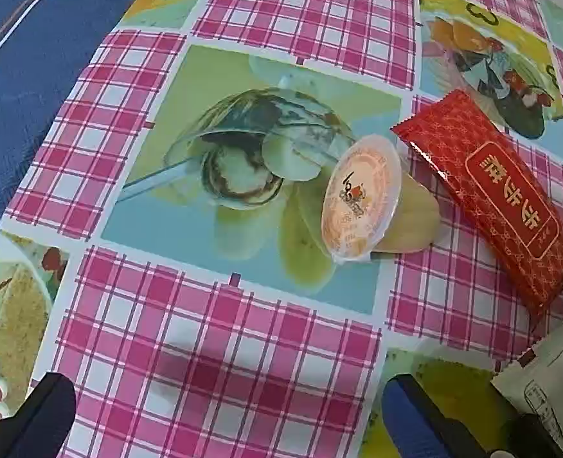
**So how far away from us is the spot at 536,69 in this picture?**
Around 22.4 cm.

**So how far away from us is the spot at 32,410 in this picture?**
Around 7.5 cm.

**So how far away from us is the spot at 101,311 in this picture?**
Around 14.0 cm.

